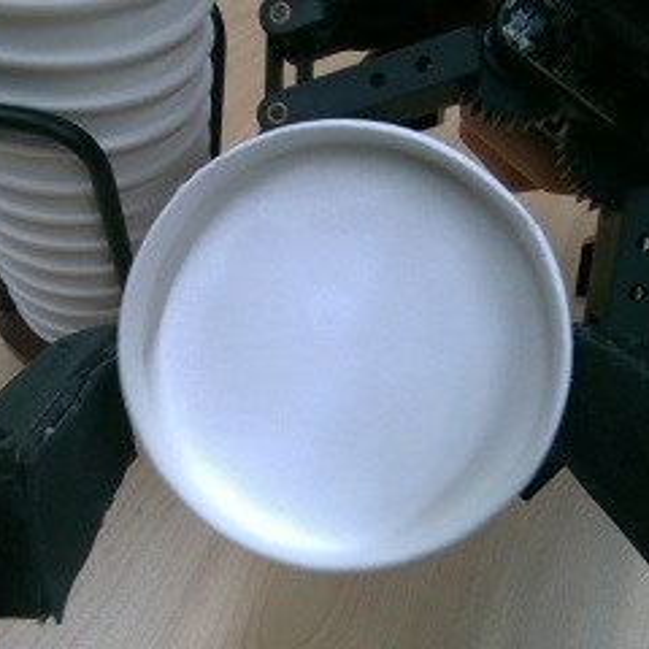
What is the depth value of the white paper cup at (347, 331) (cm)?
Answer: Around 8.0cm.
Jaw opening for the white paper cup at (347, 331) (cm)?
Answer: Approximately 5.9cm.
